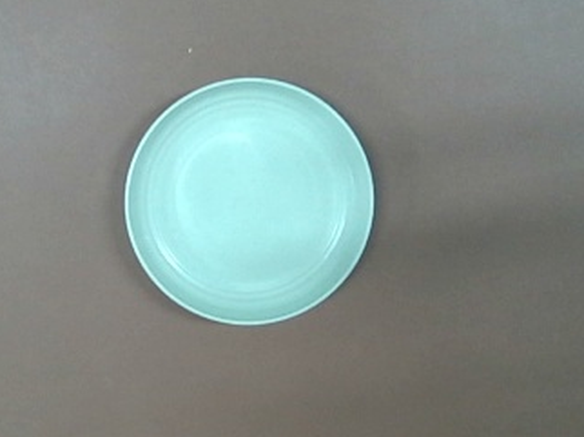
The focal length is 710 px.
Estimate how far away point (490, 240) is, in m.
0.54
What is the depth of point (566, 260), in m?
0.53
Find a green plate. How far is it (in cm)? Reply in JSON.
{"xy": [251, 184], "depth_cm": 53.7}
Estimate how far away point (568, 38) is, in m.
0.51
